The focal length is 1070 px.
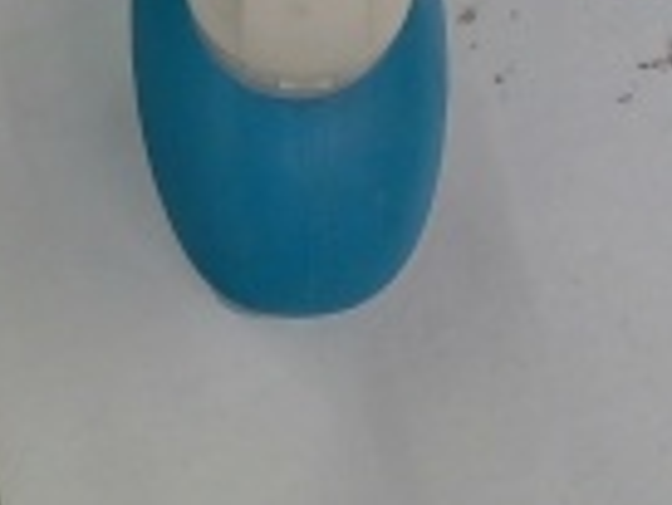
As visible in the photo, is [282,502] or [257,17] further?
[282,502]

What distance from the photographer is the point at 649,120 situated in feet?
1.140

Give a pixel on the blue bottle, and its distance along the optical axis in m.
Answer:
(296, 110), 0.158 m

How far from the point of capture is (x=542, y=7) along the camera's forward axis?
0.346 m

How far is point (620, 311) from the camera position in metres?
0.343

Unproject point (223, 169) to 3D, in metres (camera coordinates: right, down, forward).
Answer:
(-0.018, -0.013, 0.166)

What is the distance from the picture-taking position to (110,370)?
32.8 centimetres

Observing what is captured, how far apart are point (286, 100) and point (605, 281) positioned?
210 mm

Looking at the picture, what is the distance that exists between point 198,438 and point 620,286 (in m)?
0.141

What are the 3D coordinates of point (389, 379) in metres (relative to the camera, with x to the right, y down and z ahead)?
(0.016, 0.039, 0.335)

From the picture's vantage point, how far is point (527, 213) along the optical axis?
34.2cm

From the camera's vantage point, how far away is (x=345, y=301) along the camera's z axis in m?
0.192

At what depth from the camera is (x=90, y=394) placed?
0.327 meters

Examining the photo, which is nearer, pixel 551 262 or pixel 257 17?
pixel 257 17

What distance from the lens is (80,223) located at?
32.9 centimetres

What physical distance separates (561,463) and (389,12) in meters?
0.225
